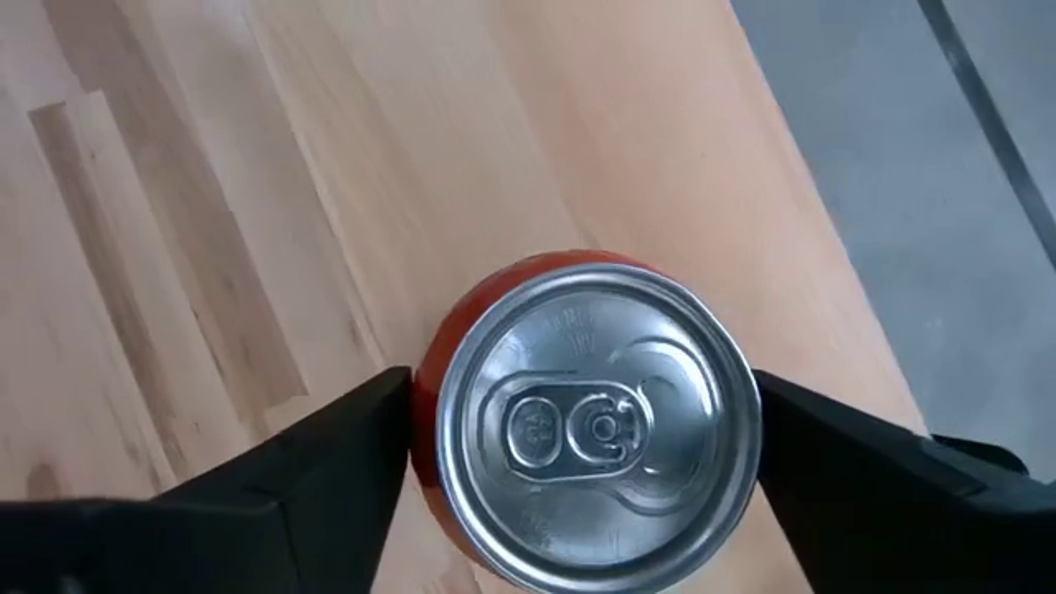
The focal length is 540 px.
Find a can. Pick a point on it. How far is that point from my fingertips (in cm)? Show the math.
Where the fingertips would meet: pixel (591, 388), depth ~ 10.9 cm
Can: pixel (584, 405), depth ~ 9.0 cm
Ahead = object depth - fingertip depth = 9.0 - 10.9 = -1.9 cm
Right of the fingertips ~ -0.3 cm
Down from the fingertips ~ 0.0 cm
Straight-line distance = sqrt(ahead**2 + right**2 + down**2) = sqrt((-1.9)**2 + (-0.3)**2 + 0.0**2) = 1.9 cm
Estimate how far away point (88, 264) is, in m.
0.32
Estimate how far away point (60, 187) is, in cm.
32.2
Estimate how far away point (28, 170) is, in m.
0.32
